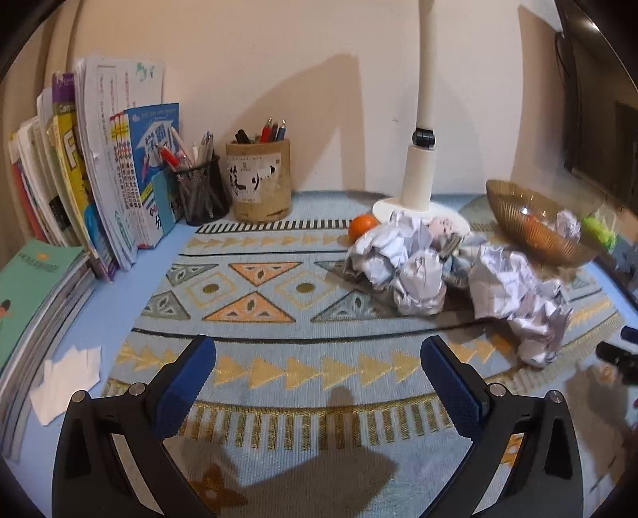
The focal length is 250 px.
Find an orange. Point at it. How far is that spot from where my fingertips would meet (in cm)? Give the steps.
Where the fingertips would meet: at (316, 330), depth ≈ 13.1 cm
Orange: at (362, 223), depth ≈ 28.0 cm
Ahead = object depth - fingertip depth = 28.0 - 13.1 = 14.9 cm
Right of the fingertips ≈ 5.3 cm
Down from the fingertips ≈ -8.5 cm
Straight-line distance = sqrt(ahead^2 + right^2 + down^2) = sqrt(14.9^2 + 5.3^2 + (-8.5)^2) = 18.0 cm
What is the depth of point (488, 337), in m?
0.176
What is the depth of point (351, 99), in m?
0.323
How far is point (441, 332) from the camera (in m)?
0.187
